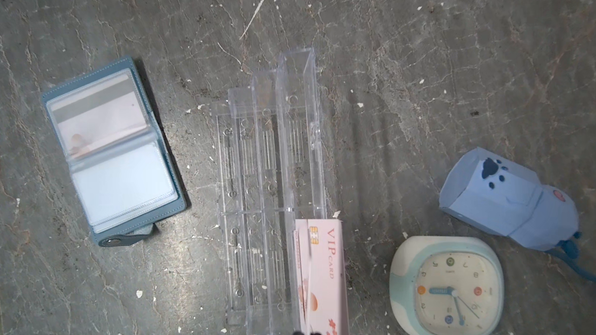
Relative to the pink credit card, the card holder located at column 127, row 186 is on the left in the image.
toward the card holder located at column 127, row 186, the camera-relative depth direction for the pink credit card: farther
